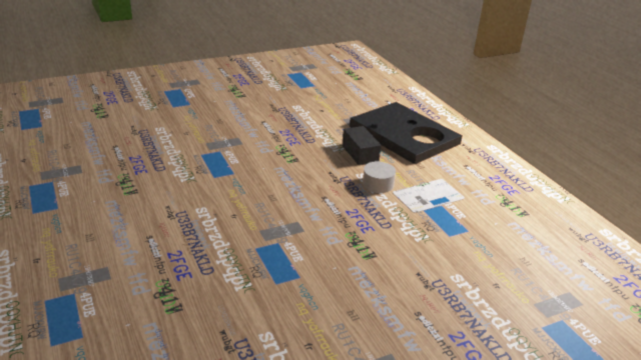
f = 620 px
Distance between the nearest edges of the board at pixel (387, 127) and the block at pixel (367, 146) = 2.0cm
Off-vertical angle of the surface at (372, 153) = 0°
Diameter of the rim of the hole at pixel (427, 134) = 5.4cm
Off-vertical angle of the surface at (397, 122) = 90°
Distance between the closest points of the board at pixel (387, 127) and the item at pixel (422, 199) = 4.9cm
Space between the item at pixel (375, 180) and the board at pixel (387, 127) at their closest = 6.1cm
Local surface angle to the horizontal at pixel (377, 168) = 0°
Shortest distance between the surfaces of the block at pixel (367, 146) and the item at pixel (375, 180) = 3.1cm
